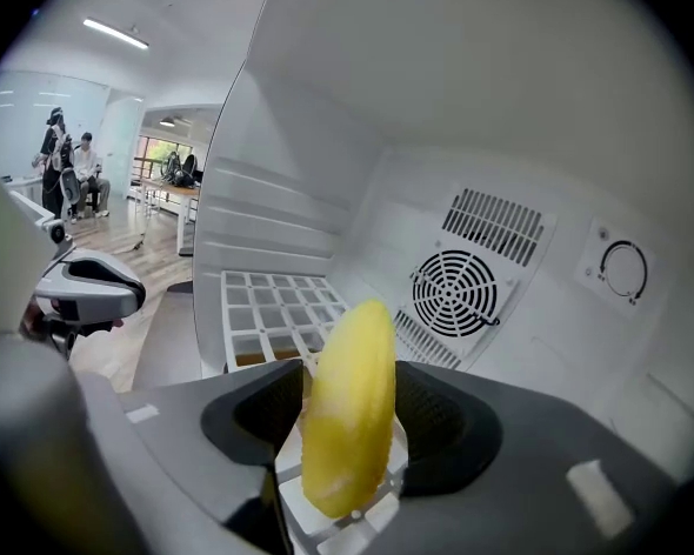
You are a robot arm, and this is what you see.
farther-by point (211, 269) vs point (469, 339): 4.6 centimeters
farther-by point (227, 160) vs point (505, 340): 2.1 centimeters
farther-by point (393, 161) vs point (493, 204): 8.3 centimeters
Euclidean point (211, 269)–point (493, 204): 32.3 centimeters
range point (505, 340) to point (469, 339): 3.3 centimeters
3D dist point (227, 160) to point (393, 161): 20.8 centimeters
